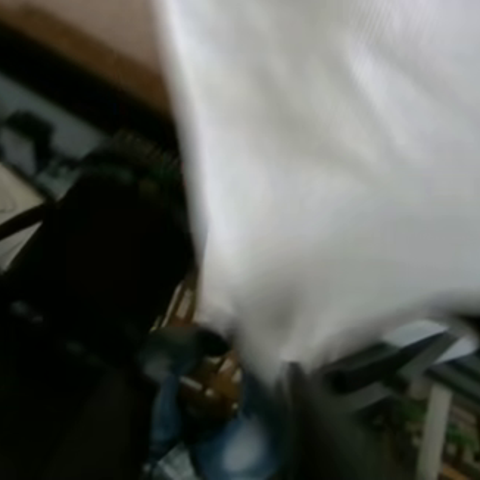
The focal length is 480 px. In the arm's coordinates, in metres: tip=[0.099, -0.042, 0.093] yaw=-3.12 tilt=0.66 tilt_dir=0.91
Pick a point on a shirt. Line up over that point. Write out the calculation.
Shirt: at (401, 125)
Where the gripper would land: (345, 97)
Error right in the picture: about 0.018 m
Error up in the picture: about -0.004 m
Picture right, in the arm's axes = (cos(yaw), sin(yaw)) = (cos(-3.12), sin(-3.12)) = (-1.000, -0.022)
Picture up, in the arm's axes = (-sin(yaw), cos(yaw)) = (0.022, -1.000)
Move = error right * picture right + error up * picture up = 0.018 * (-1.000, -0.022) + (-0.004) * (0.022, -1.000) = (-0.018, 0.004) m
Goal = tip + move = (0.099, -0.042) + (-0.018, 0.004) = (0.081, -0.038) m
Length of the move = sqrt((-0.018)^2 + 0.004^2) = 0.018 m
Already lined up (within 0.02 m)? 0.018 < 0.02, so yes
